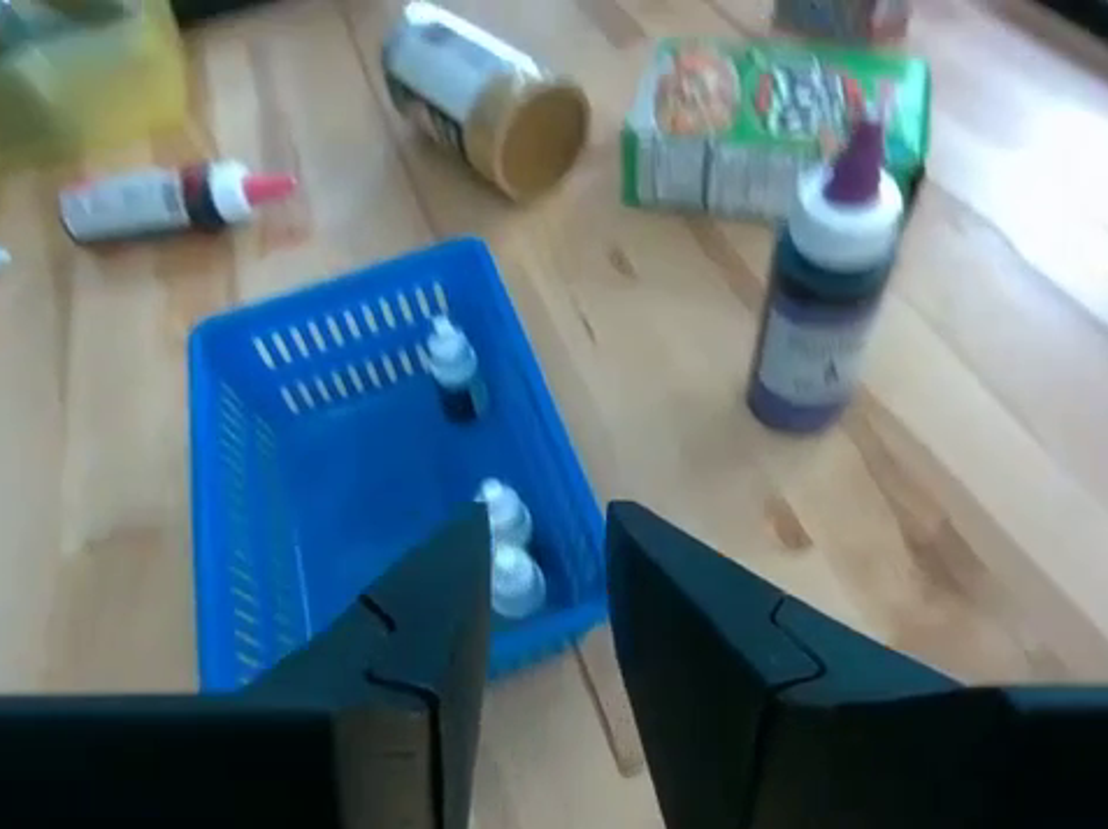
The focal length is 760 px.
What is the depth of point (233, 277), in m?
0.379
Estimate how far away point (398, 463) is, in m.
0.293
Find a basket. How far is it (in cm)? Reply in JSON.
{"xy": [337, 467], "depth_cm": 29.6}
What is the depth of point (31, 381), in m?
0.357
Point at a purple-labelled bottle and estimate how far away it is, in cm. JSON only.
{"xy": [837, 240], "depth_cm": 20.6}
